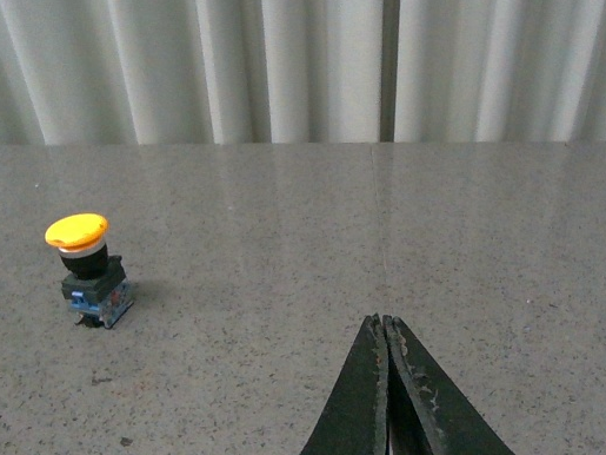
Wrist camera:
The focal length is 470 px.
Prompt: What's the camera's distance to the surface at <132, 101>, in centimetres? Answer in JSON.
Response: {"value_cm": 67.1}

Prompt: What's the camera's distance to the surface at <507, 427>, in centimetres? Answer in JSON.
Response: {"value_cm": 25.8}

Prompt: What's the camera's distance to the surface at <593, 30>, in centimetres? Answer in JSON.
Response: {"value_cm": 57.3}

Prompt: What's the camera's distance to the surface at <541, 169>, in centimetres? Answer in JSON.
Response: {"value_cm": 56.7}

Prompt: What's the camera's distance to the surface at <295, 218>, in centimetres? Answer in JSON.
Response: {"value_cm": 48.2}

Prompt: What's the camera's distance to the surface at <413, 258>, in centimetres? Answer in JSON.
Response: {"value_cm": 41.1}

